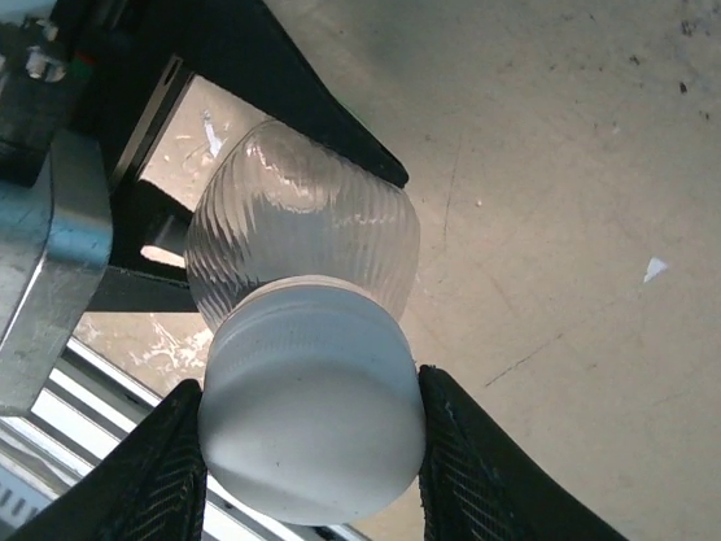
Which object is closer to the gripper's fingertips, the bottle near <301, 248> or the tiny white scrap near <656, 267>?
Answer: bottle
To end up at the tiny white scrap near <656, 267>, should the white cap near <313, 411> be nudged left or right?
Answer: right
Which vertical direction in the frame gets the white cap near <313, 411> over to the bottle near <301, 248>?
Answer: up
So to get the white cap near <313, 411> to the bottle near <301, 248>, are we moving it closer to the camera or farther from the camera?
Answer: farther
